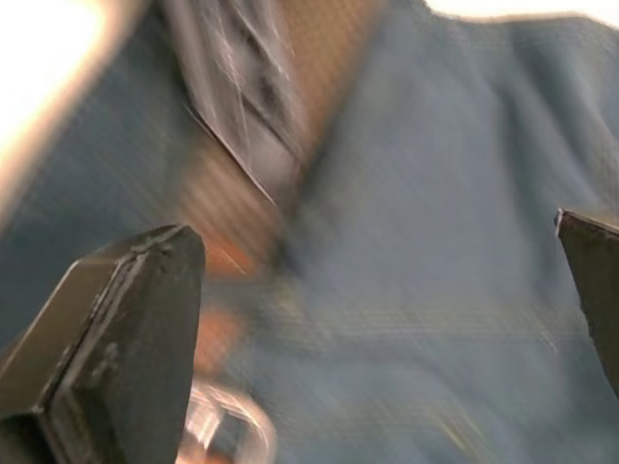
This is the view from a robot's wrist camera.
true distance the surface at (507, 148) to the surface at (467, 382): 3.8 inches.
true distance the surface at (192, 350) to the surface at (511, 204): 6.1 inches.
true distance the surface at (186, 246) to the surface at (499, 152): 6.2 inches.
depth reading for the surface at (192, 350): 3.8 inches.
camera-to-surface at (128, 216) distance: 5.6 inches.
